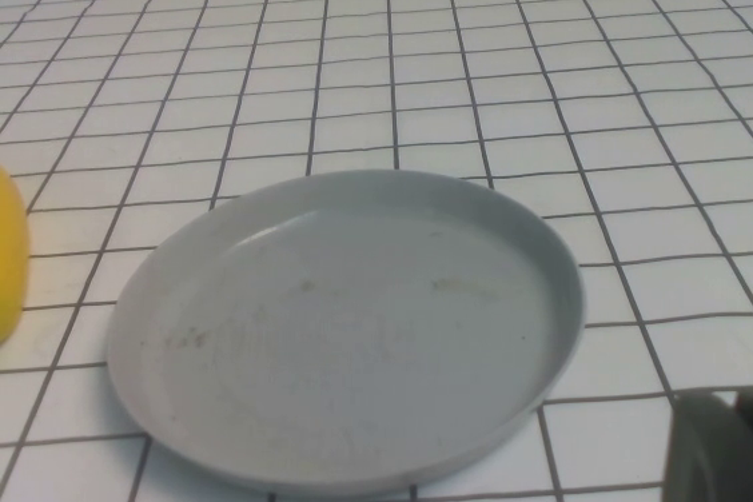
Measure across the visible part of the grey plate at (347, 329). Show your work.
Physical span ≈ 18.5 cm
Edges: (105, 355), (583, 314)
Span in pixels = √((583 - 105)² + (355 - 314)²) = 480 px
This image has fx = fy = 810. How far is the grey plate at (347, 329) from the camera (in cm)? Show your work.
Depth = focal length · physical span / span in pixels = 810 · 18.5 / 480 = 31.2 cm
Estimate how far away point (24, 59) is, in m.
0.574
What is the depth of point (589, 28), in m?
0.565
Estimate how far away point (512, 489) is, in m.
0.270
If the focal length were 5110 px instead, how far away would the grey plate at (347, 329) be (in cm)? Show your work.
Depth = focal length · physical span / span in pixels = 5110 · 18.5 / 480 = 196.9 cm
